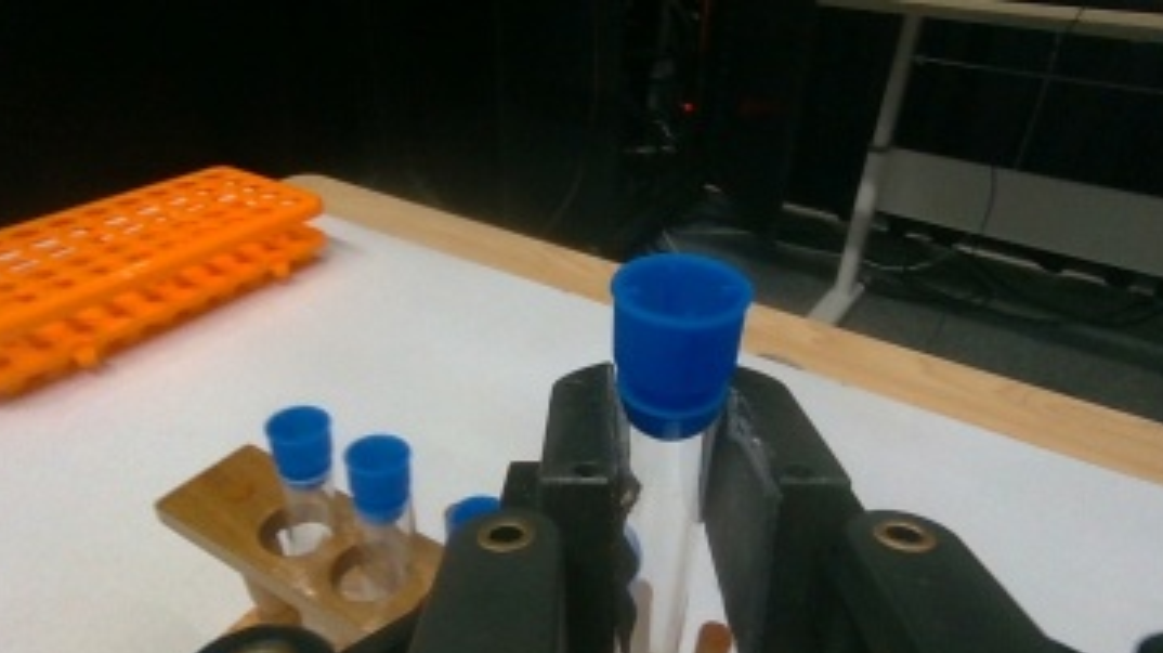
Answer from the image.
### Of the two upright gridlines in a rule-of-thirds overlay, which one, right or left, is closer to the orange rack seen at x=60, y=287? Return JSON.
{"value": "left"}

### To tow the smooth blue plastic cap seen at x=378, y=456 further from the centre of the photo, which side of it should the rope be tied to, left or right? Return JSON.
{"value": "left"}

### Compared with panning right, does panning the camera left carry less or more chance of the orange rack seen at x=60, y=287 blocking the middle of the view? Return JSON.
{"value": "more"}

